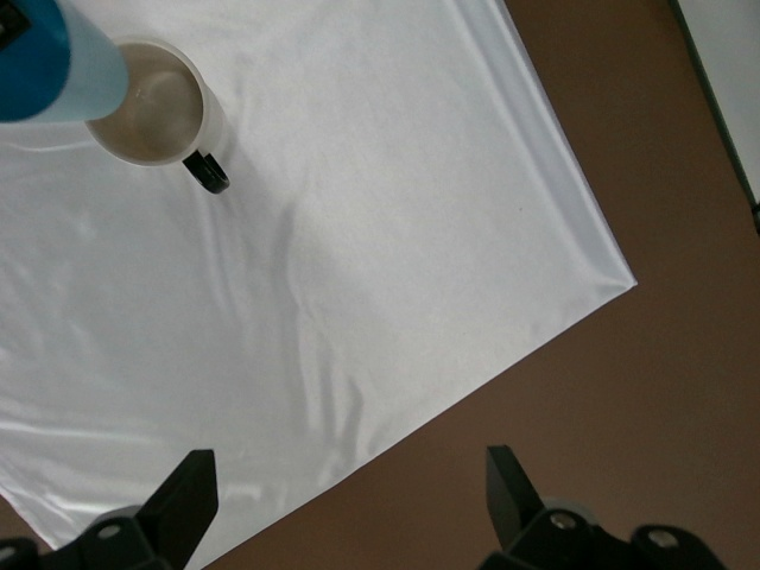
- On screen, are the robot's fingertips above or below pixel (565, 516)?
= above
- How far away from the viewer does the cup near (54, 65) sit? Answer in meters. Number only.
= 0.244
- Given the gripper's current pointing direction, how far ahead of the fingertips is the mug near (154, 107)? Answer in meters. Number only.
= 0.282
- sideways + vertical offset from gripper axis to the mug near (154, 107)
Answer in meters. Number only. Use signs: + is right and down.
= -0.196, -0.194
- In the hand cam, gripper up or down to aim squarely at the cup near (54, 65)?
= up
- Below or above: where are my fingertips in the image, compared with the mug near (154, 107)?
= below
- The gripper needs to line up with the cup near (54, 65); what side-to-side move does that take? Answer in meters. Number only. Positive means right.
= -0.165
